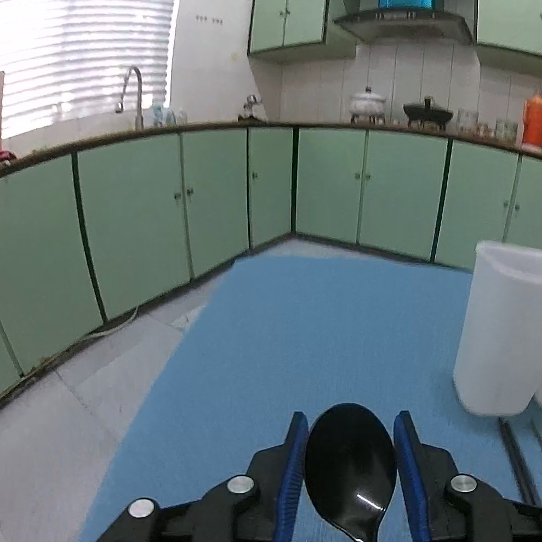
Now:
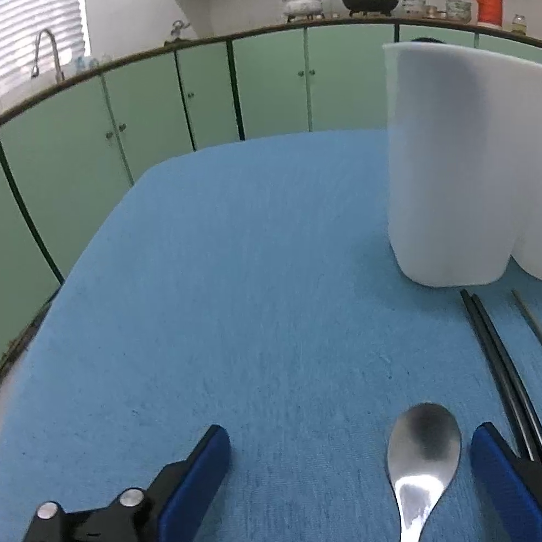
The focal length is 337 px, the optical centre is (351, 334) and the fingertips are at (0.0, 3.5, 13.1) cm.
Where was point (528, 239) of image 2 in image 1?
out of view
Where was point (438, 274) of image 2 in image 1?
[485, 407]
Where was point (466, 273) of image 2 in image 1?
[504, 407]
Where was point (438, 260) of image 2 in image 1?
[487, 398]
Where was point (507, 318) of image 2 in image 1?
[526, 439]
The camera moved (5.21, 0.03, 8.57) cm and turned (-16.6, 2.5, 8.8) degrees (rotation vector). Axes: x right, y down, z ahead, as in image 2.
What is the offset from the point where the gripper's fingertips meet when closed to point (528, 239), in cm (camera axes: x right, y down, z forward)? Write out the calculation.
Match in image 1: out of view, so can't triangulate
Depth by eye ≈ 17.4 cm
Right of the camera ≈ 10.5 cm
Down from the camera ≈ -5.6 cm
Offset = (right, down, depth) - fingertips = (10.5, -5.6, 17.4) - (0.0, 3.5, 13.1) = (10.5, -9.1, 4.3) cm
Between the fingers? no
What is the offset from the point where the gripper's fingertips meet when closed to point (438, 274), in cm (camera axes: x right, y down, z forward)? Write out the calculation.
Match in image 1: (485, 407)
Lens distortion: too large to triangulate
Depth by eye ≈ 17.1 cm
Right of the camera ≈ 4.6 cm
Down from the camera ≈ -3.1 cm
Offset = (right, down, depth) - fingertips = (4.6, -3.1, 17.1) - (0.0, 3.5, 13.1) = (4.6, -6.6, 4.0) cm
Between the fingers? no
